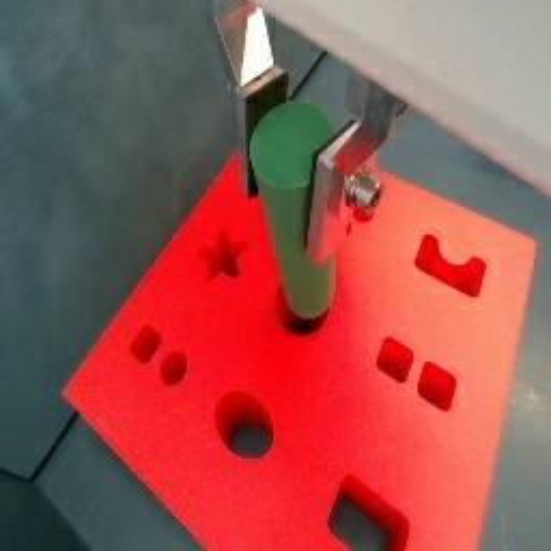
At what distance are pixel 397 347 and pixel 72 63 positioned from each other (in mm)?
288

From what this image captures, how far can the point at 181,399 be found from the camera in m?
0.203

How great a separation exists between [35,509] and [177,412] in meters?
0.111

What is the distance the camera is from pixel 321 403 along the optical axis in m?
0.194

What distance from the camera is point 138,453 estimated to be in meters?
0.192

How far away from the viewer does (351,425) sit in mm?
187

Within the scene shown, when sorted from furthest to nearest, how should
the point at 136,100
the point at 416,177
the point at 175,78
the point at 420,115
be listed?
the point at 420,115
the point at 416,177
the point at 175,78
the point at 136,100

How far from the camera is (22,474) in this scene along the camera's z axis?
231mm

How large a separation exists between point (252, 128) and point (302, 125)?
0.065ft

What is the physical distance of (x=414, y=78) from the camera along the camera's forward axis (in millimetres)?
66

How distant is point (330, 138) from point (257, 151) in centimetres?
2.9

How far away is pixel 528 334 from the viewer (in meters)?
0.252

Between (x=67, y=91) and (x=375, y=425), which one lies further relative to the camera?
(x=67, y=91)

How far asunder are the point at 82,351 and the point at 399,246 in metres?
0.242

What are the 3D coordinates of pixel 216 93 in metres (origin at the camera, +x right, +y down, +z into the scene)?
(-0.053, -0.138, 0.336)

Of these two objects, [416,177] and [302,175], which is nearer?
[302,175]

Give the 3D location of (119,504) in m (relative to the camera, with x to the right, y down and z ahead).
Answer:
(-0.101, 0.115, 0.225)

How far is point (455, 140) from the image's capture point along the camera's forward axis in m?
0.350

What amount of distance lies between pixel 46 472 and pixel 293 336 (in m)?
0.192

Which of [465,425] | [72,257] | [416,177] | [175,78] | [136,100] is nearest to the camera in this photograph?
[465,425]

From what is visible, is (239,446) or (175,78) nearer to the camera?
(239,446)

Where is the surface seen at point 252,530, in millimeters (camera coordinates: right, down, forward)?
(-8, 96, 170)

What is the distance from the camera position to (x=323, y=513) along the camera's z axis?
170 mm
